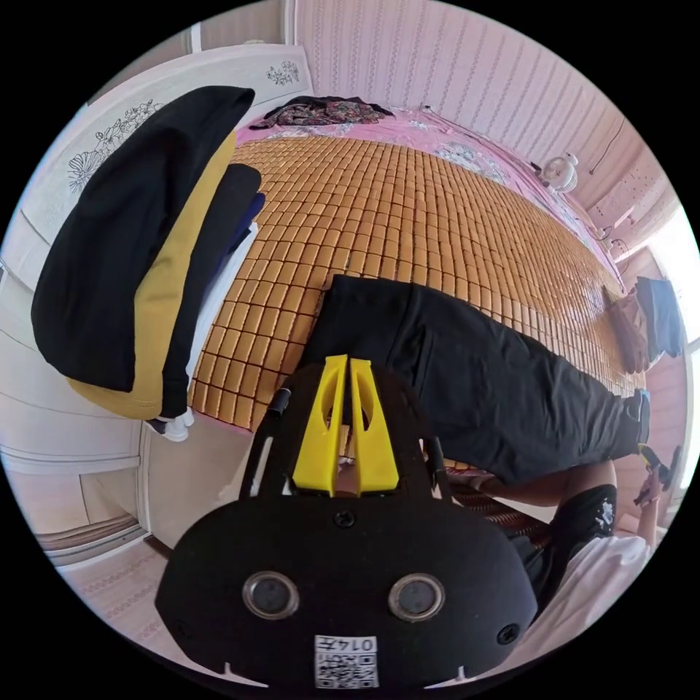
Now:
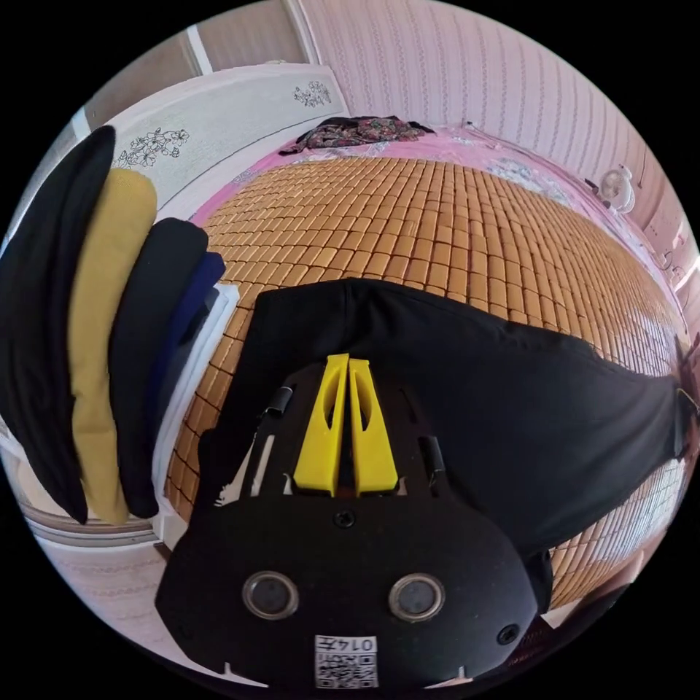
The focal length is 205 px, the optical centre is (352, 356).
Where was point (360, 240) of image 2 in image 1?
[341, 200]
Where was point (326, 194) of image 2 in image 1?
[307, 166]
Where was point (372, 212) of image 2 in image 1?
[347, 182]
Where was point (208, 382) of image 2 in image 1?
[236, 290]
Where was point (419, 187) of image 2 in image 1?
[380, 166]
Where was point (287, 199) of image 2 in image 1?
[274, 168]
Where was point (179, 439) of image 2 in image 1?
[207, 340]
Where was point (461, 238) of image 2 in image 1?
[408, 202]
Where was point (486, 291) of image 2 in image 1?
[424, 232]
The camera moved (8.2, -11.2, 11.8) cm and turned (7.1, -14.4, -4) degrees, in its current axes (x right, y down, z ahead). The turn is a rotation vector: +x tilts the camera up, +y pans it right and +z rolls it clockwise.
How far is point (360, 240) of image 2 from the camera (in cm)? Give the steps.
In image 1: (341, 200)
Lens distortion: too large to triangulate
Estimated depth ~ 27.7 cm
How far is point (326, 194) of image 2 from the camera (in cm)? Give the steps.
In image 1: (307, 166)
Lens distortion: too large to triangulate
Estimated depth ~ 36.3 cm
